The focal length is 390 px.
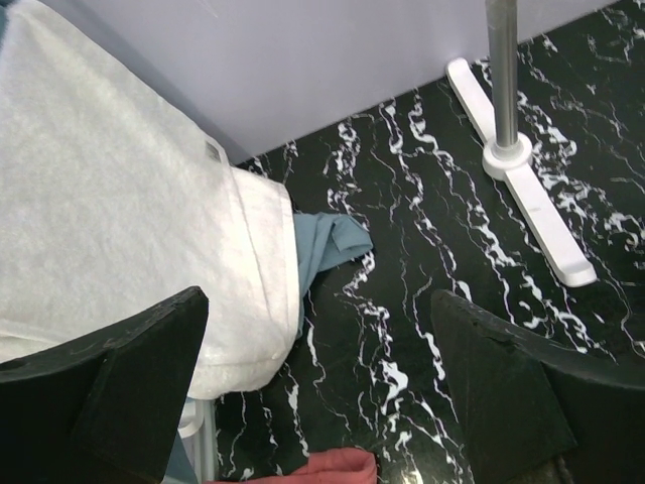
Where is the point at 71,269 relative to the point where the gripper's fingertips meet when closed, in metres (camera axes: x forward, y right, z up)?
(0.159, -0.198, 0.000)

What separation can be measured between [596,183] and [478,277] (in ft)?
0.59

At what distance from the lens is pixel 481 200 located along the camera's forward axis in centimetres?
50.0

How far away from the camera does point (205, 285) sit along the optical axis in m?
0.45

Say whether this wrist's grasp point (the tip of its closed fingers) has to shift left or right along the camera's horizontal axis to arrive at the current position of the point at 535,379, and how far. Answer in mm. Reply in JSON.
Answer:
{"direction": "right", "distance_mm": 45}

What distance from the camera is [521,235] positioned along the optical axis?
18.23 inches

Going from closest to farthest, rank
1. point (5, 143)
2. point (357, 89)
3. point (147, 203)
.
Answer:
point (5, 143) < point (147, 203) < point (357, 89)

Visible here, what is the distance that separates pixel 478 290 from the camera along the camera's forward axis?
453 millimetres

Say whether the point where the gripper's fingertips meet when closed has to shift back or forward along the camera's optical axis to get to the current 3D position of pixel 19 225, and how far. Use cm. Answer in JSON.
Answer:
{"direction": "forward", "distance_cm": 13.2}

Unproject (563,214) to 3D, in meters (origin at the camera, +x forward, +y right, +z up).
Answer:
(0.456, 0.281, 0.037)

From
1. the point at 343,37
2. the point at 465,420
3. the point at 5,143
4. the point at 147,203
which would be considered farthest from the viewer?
the point at 343,37

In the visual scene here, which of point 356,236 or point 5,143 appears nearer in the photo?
point 5,143

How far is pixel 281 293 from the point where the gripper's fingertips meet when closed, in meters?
0.35

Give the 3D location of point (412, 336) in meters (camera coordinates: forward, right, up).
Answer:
(0.458, 0.103, -0.105)

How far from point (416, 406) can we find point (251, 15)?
1.615 ft

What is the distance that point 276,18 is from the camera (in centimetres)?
48.1

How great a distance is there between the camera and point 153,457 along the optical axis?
10.3 cm

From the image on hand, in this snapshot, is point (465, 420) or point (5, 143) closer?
point (465, 420)

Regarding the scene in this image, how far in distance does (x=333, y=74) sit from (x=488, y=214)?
0.29 metres

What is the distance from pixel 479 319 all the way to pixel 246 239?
435 millimetres

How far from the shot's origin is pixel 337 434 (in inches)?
17.34

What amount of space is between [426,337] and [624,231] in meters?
0.24

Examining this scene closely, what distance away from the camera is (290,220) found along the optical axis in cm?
54.6

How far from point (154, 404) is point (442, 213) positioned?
18.14 inches

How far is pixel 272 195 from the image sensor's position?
57.4 centimetres

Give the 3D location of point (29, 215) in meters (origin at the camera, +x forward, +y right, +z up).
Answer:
(0.291, -0.220, 0.023)

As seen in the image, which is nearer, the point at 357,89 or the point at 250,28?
the point at 250,28
